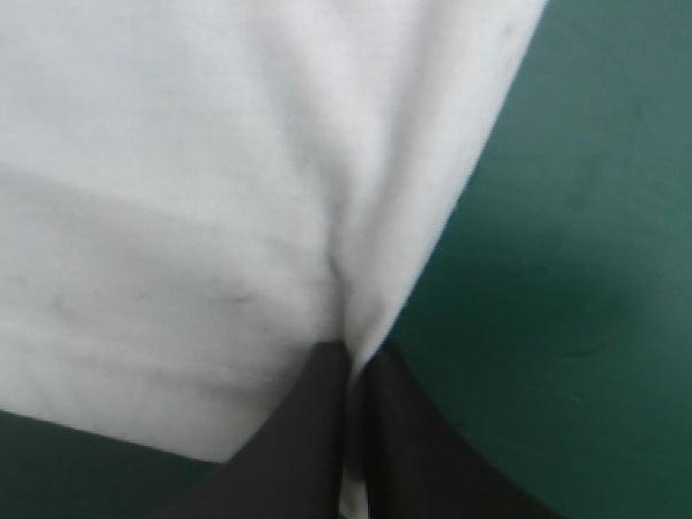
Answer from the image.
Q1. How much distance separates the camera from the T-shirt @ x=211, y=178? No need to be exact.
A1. 10 centimeters

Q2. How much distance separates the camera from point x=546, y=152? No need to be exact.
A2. 9 centimeters

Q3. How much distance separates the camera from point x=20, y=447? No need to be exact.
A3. 13 centimeters

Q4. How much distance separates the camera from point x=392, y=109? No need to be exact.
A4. 9 centimeters

